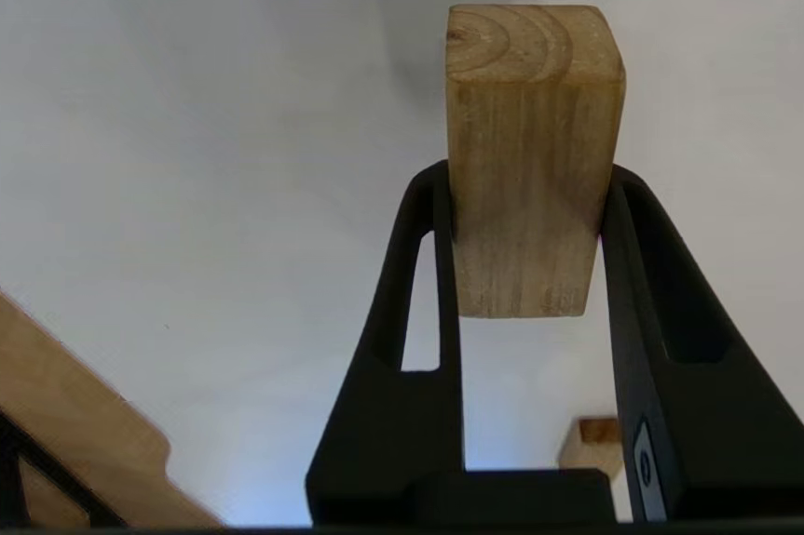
If someone looks at this photo as it is, which side, right or left, should they search for the triangular block seen at x=591, y=445? right
When a scanner sweeps this picture from top to bottom, does it reach the triangular block seen at x=591, y=445 later than the chunky arched block seen at x=528, y=154? yes
Would it be a mistake to say the chunky arched block seen at x=528, y=154 is farther from the camera than the triangular block seen at x=591, y=445? yes
